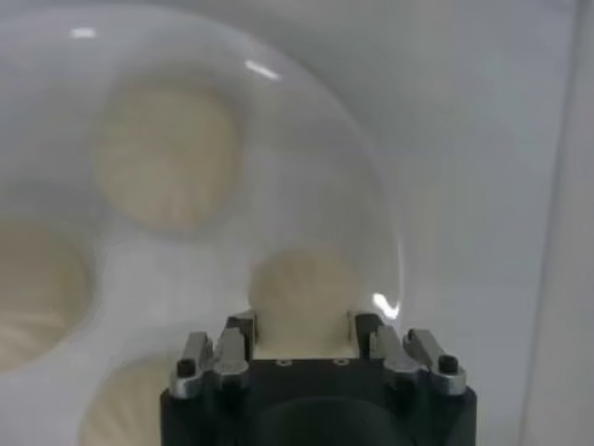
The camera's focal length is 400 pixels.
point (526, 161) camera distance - 0.32 m
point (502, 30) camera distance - 0.31 m
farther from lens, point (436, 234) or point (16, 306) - Point (436, 234)
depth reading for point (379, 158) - 0.28 m
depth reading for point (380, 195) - 0.27 m
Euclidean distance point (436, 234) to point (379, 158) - 0.07 m
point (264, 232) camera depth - 0.26 m
